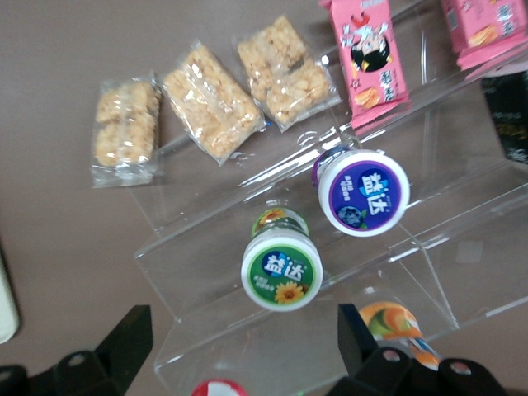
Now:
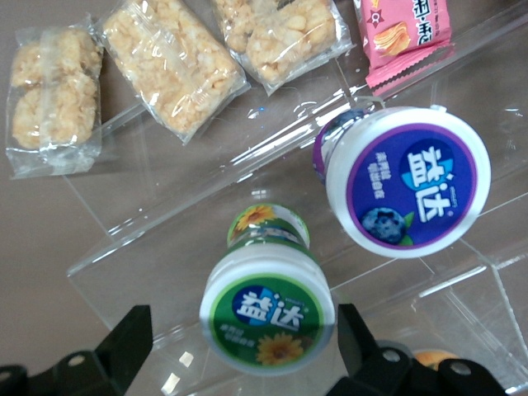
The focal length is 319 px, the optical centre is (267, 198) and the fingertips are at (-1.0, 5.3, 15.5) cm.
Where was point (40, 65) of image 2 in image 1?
[118, 107]
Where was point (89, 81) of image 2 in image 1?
[151, 118]
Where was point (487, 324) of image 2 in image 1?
[423, 285]
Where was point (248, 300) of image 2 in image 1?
[271, 260]
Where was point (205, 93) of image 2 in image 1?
[237, 130]
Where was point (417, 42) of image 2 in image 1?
[384, 99]
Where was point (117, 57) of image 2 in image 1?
[172, 102]
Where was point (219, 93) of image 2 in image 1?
[247, 130]
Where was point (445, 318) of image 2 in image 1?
[396, 281]
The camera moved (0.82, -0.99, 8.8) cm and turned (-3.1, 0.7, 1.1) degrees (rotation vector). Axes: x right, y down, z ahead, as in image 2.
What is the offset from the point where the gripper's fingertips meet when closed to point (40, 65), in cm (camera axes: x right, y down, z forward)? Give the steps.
In image 1: (118, 107)
Lens distortion: small
Without the rotation = (118, 107) rotated by (3.1, -0.7, -1.1) degrees = (109, 90)
Shift in x = 109 - 40 = 69 px
Pixels from centre = 109 - 267 = -158 px
Depth = (focal length * move right - pixels from centre * move ahead) / shift = (319 * 0.82 - (-158) * 8.8) / 69 = (261.58 - (-1390.4)) / 69 = 1651.98 / 69 = 23.9 cm
Right of the camera ≈ -17.2 cm
Down from the camera ≈ -10.1 cm
From the fingertips = (right, down, depth) - fingertips = (-17.2, -10.1, 23.9) - (-1.0, 5.3, 15.5) = (-16.2, -15.4, 8.4) cm
Between the fingers? no
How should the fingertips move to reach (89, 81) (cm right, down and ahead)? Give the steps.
In image 1: (151, 118)
Lens distortion: small
Without the rotation = (151, 118) rotated by (3.1, -0.7, -1.1) degrees = (143, 101)
Shift in x = 143 - 89 = 54 px
Pixels from centre = 143 - 267 = -124 px
Depth = (focal length * move right - pixels from centre * move ahead) / shift = (319 * 0.82 - (-124) * 8.8) / 54 = (261.58 - (-1091.2)) / 54 = 1352.78 / 54 = 25.1 cm
Right of the camera ≈ -14.2 cm
Down from the camera ≈ -9.3 cm
From the fingertips = (right, down, depth) - fingertips = (-14.2, -9.3, 25.1) - (-1.0, 5.3, 15.5) = (-13.2, -14.6, 9.6) cm
Between the fingers? no
